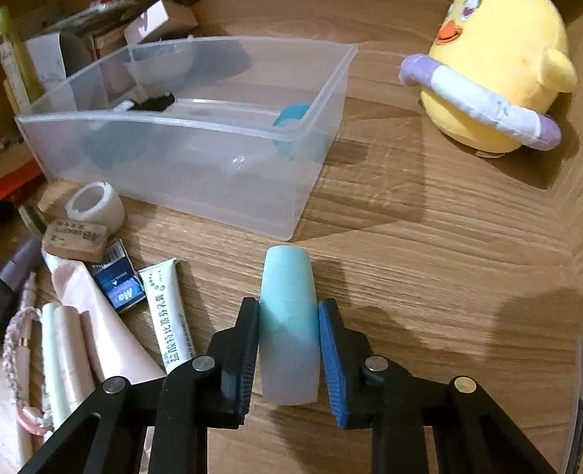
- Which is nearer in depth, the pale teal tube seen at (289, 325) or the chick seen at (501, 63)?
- The pale teal tube
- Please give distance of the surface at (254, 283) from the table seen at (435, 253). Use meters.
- 0.107 m
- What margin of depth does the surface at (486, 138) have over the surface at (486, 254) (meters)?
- 0.027 m
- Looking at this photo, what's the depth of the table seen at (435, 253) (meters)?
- 0.162 m
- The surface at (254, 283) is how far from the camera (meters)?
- 0.150 m
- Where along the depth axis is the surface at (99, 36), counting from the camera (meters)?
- 0.245 m
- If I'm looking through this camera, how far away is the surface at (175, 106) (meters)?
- 0.280 m
